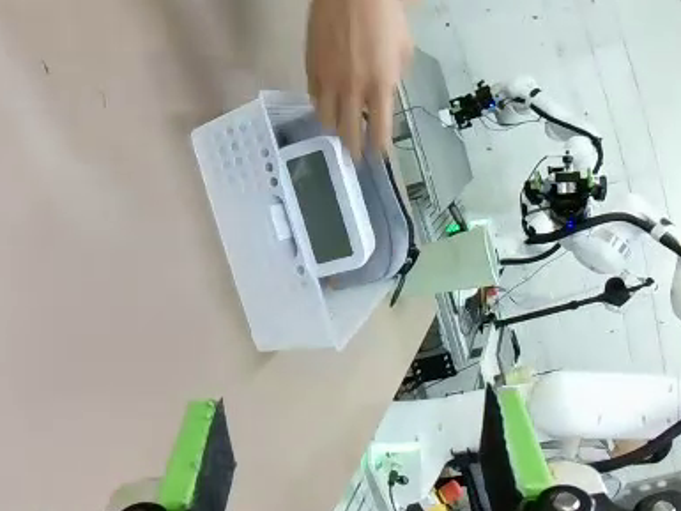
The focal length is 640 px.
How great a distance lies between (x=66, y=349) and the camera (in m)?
0.330

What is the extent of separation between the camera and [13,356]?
29.3cm

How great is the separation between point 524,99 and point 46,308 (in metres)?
2.356

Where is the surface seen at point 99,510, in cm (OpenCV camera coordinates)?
(-13.2, 14.3, 32.1)

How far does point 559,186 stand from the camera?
116.1cm

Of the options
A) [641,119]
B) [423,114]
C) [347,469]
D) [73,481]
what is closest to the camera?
[73,481]

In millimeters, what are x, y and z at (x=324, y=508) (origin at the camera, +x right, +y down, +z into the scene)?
(-13, 239, 575)

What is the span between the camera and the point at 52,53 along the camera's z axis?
1.189ft

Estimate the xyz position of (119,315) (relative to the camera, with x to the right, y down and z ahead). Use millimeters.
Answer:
(-136, 38, 379)

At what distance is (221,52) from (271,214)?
20.1 centimetres

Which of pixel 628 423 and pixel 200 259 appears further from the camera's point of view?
pixel 628 423

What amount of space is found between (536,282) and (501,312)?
0.344 metres

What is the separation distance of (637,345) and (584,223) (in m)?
2.190

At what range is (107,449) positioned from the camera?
0.339m

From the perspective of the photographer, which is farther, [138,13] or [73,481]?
[138,13]

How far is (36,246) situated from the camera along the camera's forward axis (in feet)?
1.065

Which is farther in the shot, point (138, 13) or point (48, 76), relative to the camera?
point (138, 13)

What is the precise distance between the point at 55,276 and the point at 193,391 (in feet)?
0.463

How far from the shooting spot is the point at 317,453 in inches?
23.19

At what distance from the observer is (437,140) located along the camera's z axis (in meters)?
2.212

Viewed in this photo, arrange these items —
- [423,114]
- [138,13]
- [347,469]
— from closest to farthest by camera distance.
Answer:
[138,13] → [347,469] → [423,114]

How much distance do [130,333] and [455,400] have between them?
0.786 metres

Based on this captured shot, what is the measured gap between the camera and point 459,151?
2.544m
